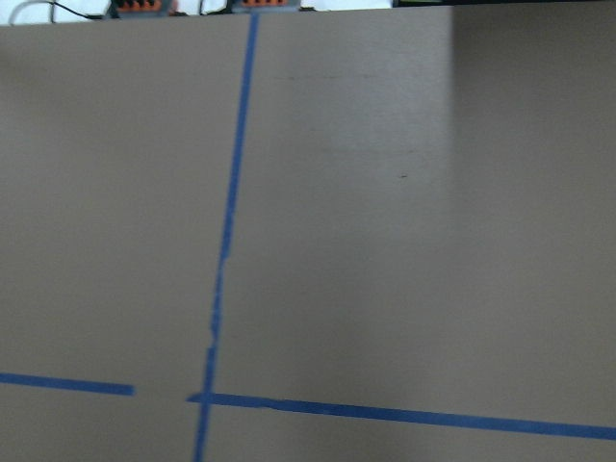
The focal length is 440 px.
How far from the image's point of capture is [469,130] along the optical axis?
432mm

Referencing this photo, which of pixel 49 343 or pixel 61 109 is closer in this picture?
pixel 49 343

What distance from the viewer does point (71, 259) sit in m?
0.468

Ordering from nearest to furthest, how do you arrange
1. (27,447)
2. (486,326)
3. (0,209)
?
(486,326), (27,447), (0,209)

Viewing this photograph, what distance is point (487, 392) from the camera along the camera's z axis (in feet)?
1.261

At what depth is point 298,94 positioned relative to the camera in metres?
0.466

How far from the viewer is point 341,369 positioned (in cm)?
40.6

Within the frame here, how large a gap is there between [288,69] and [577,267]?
0.340 m

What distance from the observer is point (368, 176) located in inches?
17.23

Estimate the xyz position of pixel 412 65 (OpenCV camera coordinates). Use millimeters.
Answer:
(105, -167, 454)

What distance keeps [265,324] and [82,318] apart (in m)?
0.191

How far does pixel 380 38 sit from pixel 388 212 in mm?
186

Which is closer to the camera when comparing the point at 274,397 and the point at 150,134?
the point at 274,397

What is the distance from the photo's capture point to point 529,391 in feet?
1.246

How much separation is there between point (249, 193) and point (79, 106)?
0.230 m

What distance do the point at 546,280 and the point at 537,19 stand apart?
260 mm

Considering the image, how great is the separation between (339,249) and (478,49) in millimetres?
246

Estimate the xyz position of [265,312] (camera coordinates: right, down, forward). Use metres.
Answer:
(-0.042, 0.079, 0.426)

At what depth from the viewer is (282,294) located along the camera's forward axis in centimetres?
42.7

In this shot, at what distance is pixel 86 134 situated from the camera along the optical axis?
495 mm

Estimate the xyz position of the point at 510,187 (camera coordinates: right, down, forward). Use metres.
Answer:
(0.188, -0.040, 0.416)

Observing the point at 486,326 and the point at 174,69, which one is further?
the point at 174,69

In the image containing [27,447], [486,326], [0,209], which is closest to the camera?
[486,326]
